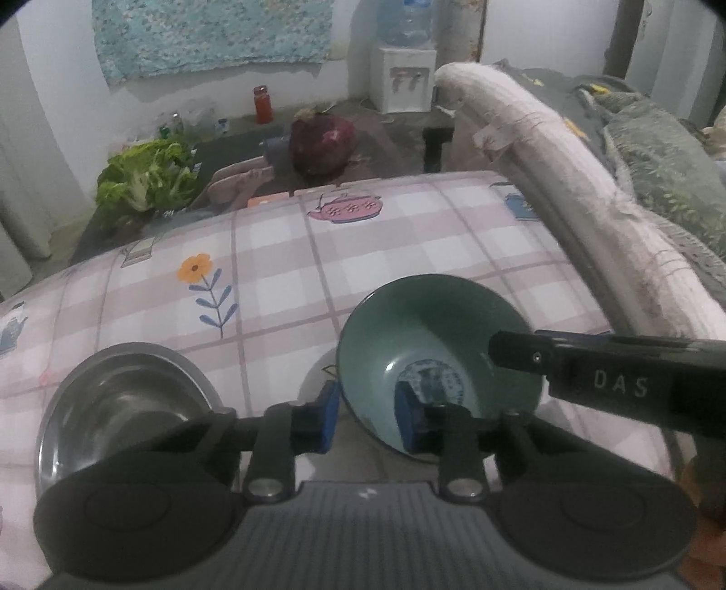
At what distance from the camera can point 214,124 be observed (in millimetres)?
1378

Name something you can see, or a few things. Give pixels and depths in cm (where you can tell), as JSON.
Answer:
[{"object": "checked tablecloth", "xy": [363, 254], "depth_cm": 29.6}, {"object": "green ceramic bowl", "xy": [436, 345], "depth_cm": 20.8}, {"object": "water dispenser", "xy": [404, 77]}, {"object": "red cabbage", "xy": [322, 141], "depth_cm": 40.2}, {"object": "red bottle", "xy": [261, 103], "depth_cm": 142.6}, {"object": "steel bowl", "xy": [118, 404], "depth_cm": 18.8}]

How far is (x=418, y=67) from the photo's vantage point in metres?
1.34

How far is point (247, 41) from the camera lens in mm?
1222

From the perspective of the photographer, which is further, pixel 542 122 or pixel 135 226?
pixel 135 226

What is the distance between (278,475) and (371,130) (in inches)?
23.56

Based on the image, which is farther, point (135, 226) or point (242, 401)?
point (135, 226)

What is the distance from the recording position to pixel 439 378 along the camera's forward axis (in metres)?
0.20

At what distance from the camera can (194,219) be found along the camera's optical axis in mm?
411

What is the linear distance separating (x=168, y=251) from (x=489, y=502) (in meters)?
0.35

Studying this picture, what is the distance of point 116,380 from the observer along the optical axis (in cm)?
18.6

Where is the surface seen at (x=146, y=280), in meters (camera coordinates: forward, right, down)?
(0.282, -0.216, -0.030)

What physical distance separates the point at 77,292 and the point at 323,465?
32.5cm

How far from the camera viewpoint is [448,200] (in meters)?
0.34

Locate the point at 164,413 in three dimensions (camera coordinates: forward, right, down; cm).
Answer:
(19.9, -14.0, 7.2)

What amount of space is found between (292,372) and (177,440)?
6.31 inches

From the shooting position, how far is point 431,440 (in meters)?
0.10

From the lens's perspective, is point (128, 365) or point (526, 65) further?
point (526, 65)
